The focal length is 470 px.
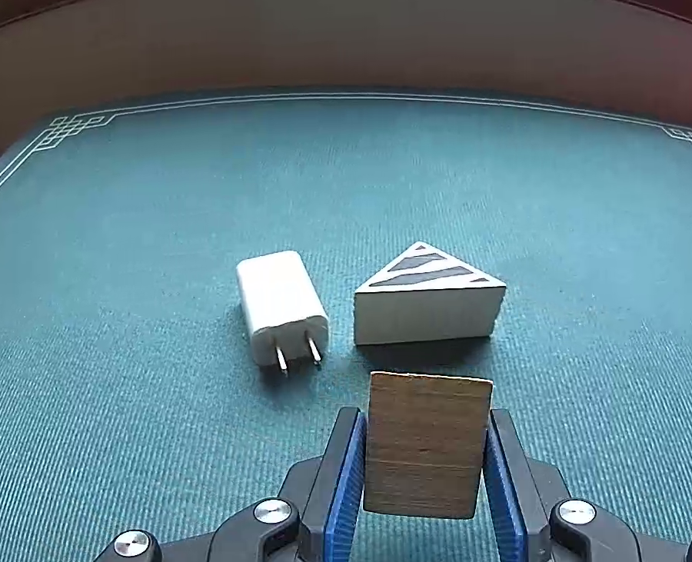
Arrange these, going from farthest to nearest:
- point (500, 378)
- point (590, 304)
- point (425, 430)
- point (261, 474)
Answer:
point (590, 304) > point (500, 378) > point (261, 474) > point (425, 430)

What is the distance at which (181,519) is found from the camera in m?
0.134

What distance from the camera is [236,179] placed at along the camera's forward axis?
0.960 ft

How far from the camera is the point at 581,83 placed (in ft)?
1.421

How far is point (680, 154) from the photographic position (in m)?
0.349

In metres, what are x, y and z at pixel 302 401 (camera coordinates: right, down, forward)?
(-0.017, 0.044, 0.170)

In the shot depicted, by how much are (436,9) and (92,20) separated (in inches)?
14.69

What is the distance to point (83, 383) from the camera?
0.175 m

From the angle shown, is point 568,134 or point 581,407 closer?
point 581,407

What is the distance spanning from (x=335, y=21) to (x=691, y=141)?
1.263 ft

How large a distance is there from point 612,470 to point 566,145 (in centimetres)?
28.1

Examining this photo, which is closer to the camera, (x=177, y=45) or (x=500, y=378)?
(x=500, y=378)

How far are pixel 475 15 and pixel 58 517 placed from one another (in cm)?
49.9

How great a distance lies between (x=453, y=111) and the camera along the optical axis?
38.1 centimetres

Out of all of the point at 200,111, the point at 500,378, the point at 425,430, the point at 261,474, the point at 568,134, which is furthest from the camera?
the point at 200,111

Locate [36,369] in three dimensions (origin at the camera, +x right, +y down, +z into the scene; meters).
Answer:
(-0.143, 0.038, 0.179)

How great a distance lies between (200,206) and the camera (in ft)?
0.886

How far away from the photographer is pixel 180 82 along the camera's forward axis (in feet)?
1.502

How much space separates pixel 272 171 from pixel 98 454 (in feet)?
0.670

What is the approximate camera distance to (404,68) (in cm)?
44.4

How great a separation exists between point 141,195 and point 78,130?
179 mm

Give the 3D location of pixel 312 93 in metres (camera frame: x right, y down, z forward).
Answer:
(-0.034, -0.171, 0.408)
